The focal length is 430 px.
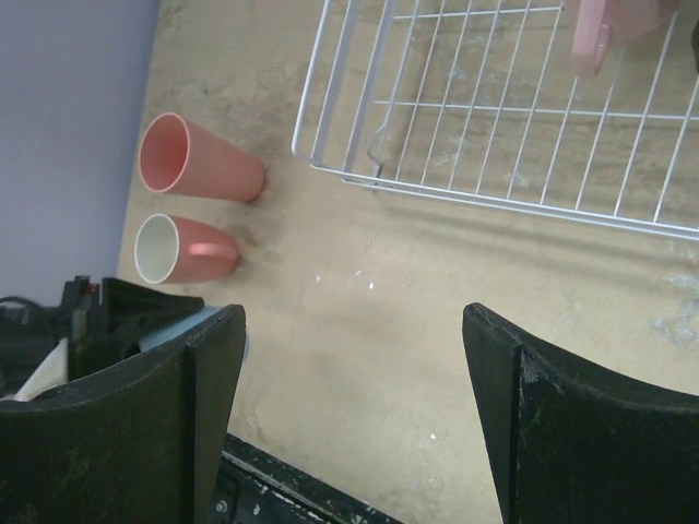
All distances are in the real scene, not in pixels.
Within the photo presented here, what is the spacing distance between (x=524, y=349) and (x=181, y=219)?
47.7 centimetres

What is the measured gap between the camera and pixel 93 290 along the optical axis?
31.1 cm

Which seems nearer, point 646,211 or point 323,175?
point 646,211

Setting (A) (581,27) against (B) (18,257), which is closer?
(A) (581,27)

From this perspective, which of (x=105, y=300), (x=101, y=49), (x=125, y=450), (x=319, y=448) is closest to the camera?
(x=125, y=450)

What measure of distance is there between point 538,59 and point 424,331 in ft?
0.915

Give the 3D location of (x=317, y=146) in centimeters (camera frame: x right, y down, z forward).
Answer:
(-3.5, -10.8, 38.2)

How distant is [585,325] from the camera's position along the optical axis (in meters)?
0.361

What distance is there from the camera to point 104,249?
2.346ft

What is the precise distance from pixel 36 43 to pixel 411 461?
0.746 m

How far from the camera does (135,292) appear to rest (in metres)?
0.344

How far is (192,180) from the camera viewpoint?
18.13 inches

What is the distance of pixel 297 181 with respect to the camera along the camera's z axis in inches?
20.79

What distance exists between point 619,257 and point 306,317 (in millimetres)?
326

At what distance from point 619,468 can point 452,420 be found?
0.376 m

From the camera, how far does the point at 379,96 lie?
0.476 meters

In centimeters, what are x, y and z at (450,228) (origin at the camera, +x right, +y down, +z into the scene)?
(9.3, -3.9, 42.7)

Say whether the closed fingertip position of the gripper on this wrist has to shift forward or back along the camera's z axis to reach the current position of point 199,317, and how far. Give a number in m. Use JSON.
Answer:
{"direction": "forward", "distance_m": 0.210}

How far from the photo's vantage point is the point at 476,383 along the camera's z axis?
0.133 metres

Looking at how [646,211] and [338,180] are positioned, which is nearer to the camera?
[646,211]

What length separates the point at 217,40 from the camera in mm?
620

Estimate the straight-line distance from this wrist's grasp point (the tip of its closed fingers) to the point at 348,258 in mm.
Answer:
337

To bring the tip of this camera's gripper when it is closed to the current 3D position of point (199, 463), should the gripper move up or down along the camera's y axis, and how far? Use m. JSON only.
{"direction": "down", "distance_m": 0.033}

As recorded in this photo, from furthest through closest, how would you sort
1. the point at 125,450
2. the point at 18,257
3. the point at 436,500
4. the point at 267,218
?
the point at 18,257 > the point at 267,218 > the point at 436,500 > the point at 125,450

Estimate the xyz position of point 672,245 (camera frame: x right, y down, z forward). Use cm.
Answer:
(24.9, -1.8, 33.4)

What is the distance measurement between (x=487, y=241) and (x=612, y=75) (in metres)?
0.174

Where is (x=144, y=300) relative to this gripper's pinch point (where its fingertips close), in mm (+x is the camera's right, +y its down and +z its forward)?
(-169, 11, 193)
